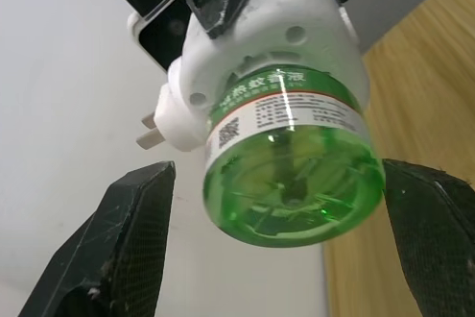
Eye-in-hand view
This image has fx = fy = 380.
To fit around the small green liquid bottle, the fingers should spread 3.8 centimetres.
